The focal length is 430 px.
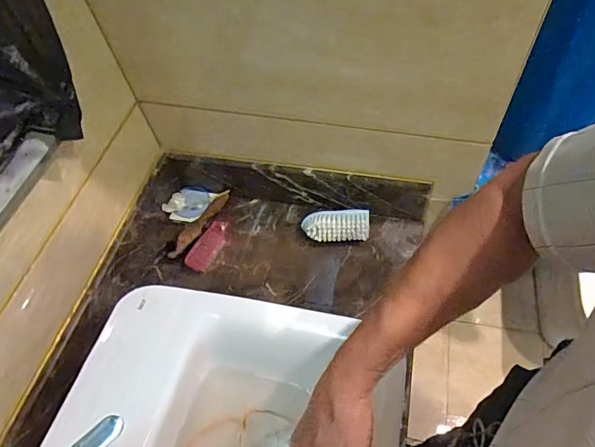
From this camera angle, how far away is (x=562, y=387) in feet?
0.916

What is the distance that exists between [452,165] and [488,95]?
0.549ft

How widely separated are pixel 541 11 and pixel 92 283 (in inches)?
30.26

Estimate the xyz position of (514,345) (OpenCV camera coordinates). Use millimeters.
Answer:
(724, 408, 1371)

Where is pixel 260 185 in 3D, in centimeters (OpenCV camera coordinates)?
(-7.2, -7.5, 87.5)

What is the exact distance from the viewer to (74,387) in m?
0.667

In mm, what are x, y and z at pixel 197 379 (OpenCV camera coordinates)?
(-151, 239, 676)

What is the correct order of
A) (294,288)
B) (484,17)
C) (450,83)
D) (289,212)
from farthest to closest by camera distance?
(289,212), (294,288), (450,83), (484,17)

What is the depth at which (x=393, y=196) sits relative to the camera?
32.52 inches

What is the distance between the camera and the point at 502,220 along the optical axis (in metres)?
0.374

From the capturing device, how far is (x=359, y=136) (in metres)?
0.742

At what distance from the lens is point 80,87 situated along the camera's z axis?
29.85 inches

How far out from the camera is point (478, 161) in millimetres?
743

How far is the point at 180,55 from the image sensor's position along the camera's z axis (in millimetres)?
679

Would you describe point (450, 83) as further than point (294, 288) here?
No

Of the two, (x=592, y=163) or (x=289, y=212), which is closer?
(x=592, y=163)

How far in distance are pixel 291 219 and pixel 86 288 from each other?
38.3cm

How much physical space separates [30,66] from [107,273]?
36.8 centimetres

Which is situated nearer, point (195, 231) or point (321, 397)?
point (321, 397)

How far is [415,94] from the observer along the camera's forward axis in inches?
25.32

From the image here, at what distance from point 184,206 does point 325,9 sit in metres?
0.489

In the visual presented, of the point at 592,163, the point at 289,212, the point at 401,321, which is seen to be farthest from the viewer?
the point at 289,212

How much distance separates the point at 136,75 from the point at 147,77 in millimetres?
20
